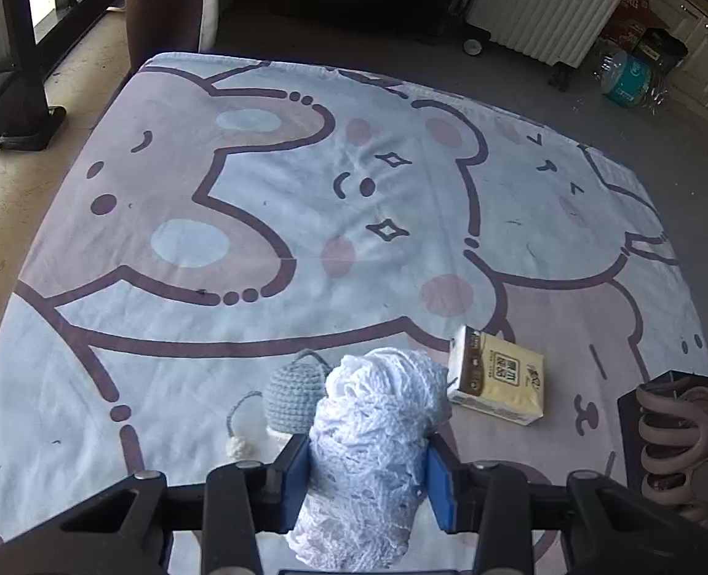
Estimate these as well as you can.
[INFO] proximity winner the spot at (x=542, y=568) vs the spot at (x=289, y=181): spot at (x=542, y=568)
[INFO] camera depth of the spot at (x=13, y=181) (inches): 16.3
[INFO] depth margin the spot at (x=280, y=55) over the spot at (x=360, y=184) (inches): 16.4
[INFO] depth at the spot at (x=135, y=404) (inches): 10.8
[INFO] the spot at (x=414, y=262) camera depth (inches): 15.2
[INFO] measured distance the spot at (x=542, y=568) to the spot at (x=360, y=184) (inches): 14.3
